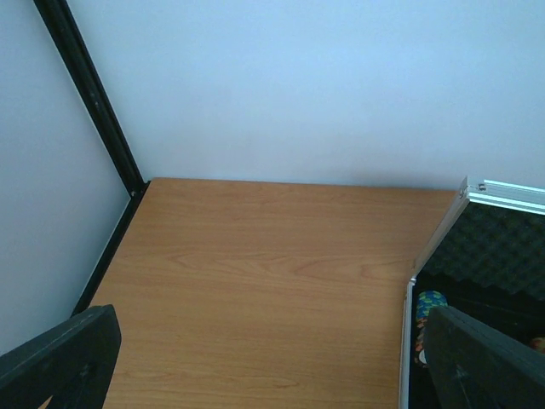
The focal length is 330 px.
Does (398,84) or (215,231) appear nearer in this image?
(398,84)

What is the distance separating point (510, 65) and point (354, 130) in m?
0.236

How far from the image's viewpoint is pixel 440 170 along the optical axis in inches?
24.77

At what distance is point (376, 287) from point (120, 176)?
0.538m

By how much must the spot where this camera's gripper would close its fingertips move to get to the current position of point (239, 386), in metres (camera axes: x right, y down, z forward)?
(-0.039, 0.197, 0.329)

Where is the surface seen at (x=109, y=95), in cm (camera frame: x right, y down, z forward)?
(-28.0, -19.3, 57.9)

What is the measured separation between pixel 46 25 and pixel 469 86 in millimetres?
629

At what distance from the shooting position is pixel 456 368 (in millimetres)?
79

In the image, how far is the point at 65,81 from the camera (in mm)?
516

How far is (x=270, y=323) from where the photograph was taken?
482 mm

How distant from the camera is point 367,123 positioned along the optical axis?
569 mm

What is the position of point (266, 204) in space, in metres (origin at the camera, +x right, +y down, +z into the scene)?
(-0.004, -0.003, 0.645)

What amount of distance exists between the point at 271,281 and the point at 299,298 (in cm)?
5.2

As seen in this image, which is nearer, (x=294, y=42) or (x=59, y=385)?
(x=59, y=385)

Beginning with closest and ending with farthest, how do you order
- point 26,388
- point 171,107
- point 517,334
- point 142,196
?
1. point 26,388
2. point 517,334
3. point 171,107
4. point 142,196

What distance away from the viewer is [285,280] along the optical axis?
20.85 inches

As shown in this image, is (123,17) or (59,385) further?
(123,17)

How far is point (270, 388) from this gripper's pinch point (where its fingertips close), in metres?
0.382

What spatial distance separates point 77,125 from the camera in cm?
54.9

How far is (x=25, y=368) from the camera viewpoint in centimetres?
6.1

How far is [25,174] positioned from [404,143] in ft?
1.956

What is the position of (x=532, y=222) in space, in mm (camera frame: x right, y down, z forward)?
(254, 16, 317)

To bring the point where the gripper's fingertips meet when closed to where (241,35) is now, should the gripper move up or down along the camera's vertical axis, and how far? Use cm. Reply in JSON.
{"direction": "up", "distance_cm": 28.3}

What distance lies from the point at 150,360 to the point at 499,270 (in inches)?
18.36

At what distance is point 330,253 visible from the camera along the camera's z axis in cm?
56.3

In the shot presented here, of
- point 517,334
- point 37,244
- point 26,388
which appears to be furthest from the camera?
point 37,244

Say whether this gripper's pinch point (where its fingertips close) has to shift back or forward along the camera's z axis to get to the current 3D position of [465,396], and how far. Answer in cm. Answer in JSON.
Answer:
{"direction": "back", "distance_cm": 1.7}
